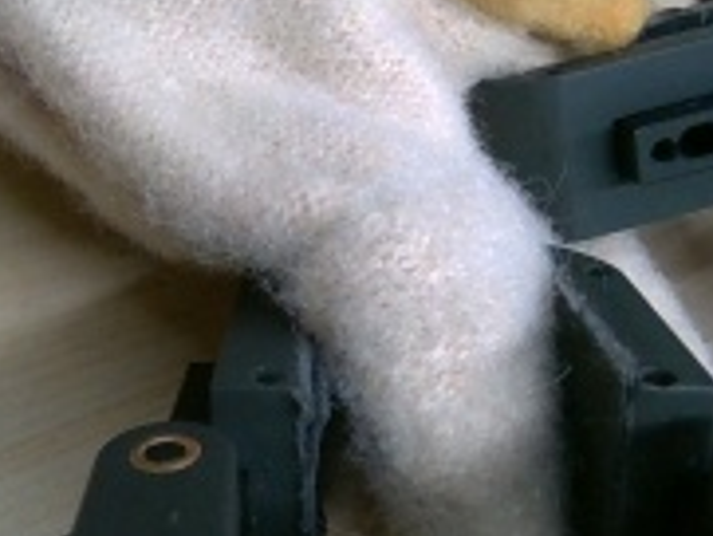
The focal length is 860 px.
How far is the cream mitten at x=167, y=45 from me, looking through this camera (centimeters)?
I'd estimate 8.3 cm.
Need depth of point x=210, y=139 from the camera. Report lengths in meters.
Looks like 0.083 m.
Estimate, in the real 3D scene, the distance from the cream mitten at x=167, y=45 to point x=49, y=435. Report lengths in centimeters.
I'd say 5.0 cm.
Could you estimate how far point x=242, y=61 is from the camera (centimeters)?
Roughly 8.6 cm.
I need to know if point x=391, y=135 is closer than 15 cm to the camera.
Yes.
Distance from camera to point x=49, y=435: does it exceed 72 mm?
Yes.
